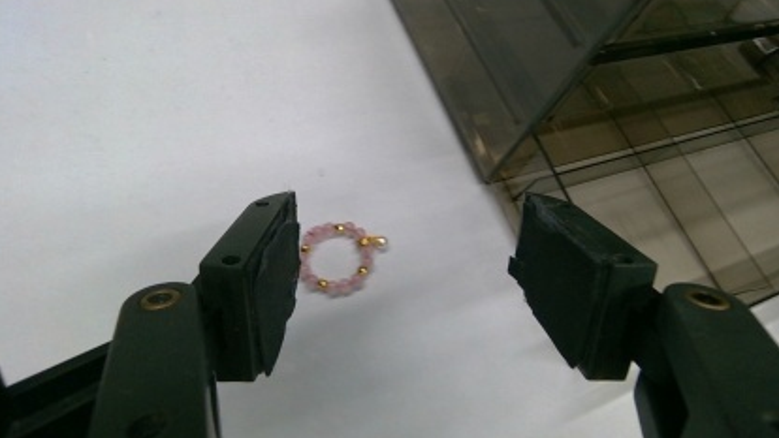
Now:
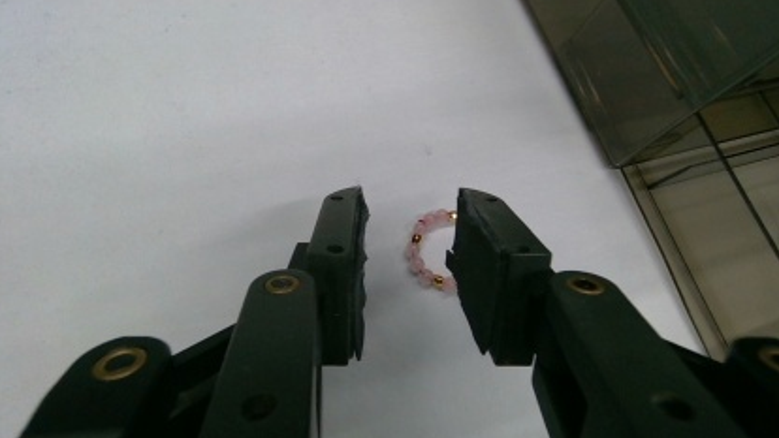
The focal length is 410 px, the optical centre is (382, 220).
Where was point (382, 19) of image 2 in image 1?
[287, 60]
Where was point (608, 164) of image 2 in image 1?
[482, 180]
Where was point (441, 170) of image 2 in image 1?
[332, 189]
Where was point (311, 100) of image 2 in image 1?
[218, 131]
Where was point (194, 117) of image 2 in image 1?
[109, 148]
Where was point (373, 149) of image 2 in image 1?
[272, 172]
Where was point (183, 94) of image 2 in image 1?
[99, 128]
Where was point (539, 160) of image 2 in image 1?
[421, 179]
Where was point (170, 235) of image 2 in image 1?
[79, 251]
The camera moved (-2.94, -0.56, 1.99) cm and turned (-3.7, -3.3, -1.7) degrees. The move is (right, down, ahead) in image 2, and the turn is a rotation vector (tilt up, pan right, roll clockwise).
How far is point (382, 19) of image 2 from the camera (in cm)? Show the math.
Same point in image 1: (287, 60)
Lens distortion: small
Without the rotation = (287, 60) rotated by (3.7, 3.3, 1.7) degrees = (315, 28)
Parallax in x = 315 - 382 = -67 px
Pixels from centre = 315 - 382 = -67 px
Depth = (focal length * move right - pixels from centre * move ahead) / parallax = (410 * (-2.94) - (-67) * 1.99) / (-67) = (-1205.4 - (-133.33)) / (-67) = -1072.07 / (-67) = 16.0 cm
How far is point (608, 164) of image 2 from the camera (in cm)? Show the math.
Same point in image 1: (482, 180)
Lens distortion: small
Without the rotation = (482, 180) rotated by (3.7, 3.3, 1.7) degrees = (510, 156)
Parallax in x = 510 - 608 = -98 px
Pixels from centre = 510 - 382 = 128 px
Depth = (focal length * move right - pixels from centre * move ahead) / parallax = (410 * (-2.94) - 128 * 1.99) / (-98) = (-1205.4 - 254.72) / (-98) = -1460.12 / (-98) = 14.9 cm
